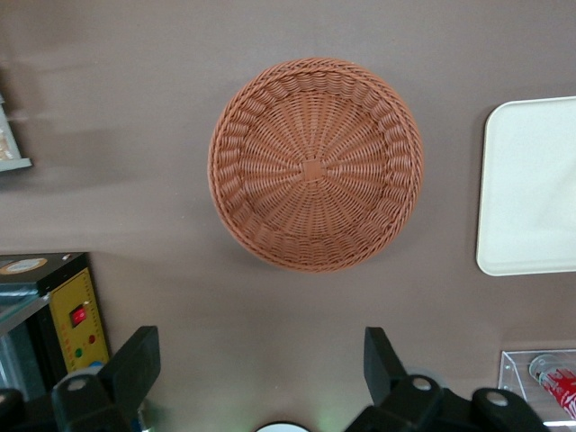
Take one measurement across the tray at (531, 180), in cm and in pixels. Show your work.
Physical size ≈ 26.7 cm
Opposite edges: (526, 101), (526, 274)
Size in pixels = 274 - 101 = 173 px
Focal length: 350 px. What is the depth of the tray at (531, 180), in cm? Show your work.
Depth = focal length · physical size / size in pixels = 350 · 26.7 / 173 = 54.0 cm
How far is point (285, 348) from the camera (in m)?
0.619
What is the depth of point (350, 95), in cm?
47.6
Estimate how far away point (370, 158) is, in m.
0.508
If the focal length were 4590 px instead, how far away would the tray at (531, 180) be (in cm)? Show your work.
Depth = focal length · physical size / size in pixels = 4590 · 26.7 / 173 = 708.4 cm
